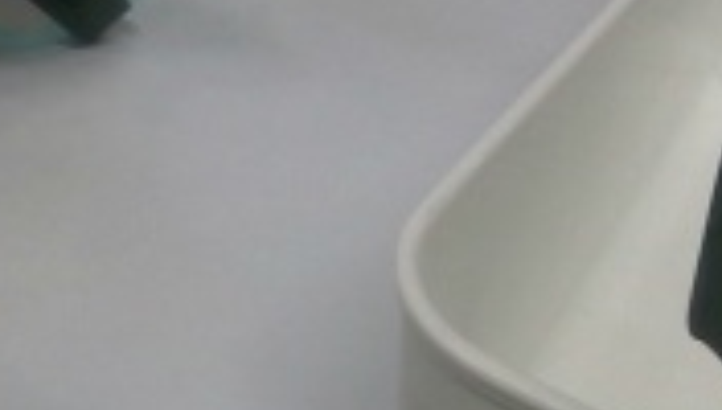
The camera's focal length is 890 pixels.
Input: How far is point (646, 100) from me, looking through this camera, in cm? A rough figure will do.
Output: Somewhere near 24 cm.
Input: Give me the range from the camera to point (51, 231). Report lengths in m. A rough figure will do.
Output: Roughly 0.26 m.
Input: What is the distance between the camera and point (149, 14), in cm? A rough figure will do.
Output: Somewhere near 36 cm.
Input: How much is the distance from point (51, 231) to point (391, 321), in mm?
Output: Just about 104 mm.
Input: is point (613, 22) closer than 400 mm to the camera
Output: Yep.
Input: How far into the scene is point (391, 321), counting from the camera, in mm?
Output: 243 mm.
